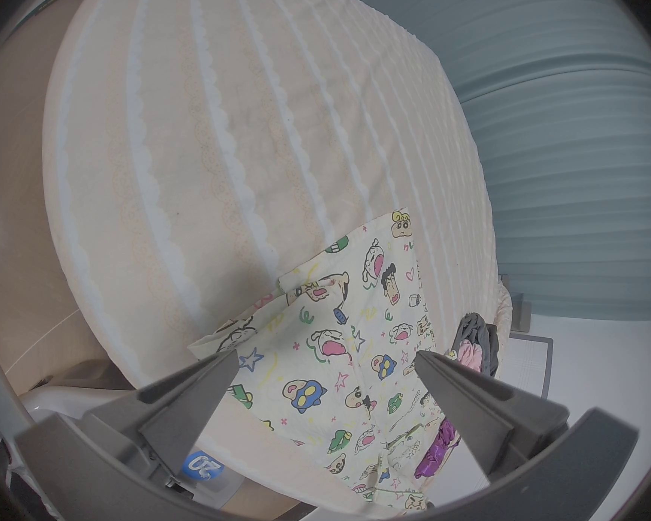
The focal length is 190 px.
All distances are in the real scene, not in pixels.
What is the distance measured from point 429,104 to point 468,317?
676 mm

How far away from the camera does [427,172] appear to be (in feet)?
1.247

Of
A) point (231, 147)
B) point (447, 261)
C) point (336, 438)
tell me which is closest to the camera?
point (231, 147)

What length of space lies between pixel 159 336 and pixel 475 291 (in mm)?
850

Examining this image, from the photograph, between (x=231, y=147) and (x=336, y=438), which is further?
(x=336, y=438)

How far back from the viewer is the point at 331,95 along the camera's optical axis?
0.226 m

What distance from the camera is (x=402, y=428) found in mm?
323

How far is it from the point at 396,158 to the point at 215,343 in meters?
0.366

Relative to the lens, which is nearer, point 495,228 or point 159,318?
point 159,318

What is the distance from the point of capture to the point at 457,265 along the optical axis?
1.568 ft

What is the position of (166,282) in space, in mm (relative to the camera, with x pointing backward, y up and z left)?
(-125, -17, 124)

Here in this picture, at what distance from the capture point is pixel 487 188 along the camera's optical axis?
3.476 ft

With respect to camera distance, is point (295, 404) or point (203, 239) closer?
point (203, 239)

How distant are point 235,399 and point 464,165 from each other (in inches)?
35.07

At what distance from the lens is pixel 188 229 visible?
13.7 cm

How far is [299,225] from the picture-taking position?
199 millimetres

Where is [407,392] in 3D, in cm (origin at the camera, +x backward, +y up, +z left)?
(-32.9, -26.7, -16.6)

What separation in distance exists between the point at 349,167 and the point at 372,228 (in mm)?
87

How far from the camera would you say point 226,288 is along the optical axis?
6.10 inches

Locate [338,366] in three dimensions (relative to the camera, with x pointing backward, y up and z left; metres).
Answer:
(-0.214, -0.126, -0.015)

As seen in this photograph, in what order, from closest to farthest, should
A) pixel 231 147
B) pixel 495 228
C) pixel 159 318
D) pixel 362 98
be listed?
pixel 159 318
pixel 231 147
pixel 362 98
pixel 495 228

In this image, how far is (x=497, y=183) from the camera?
0.991 meters

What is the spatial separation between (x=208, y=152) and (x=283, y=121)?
3.65 inches
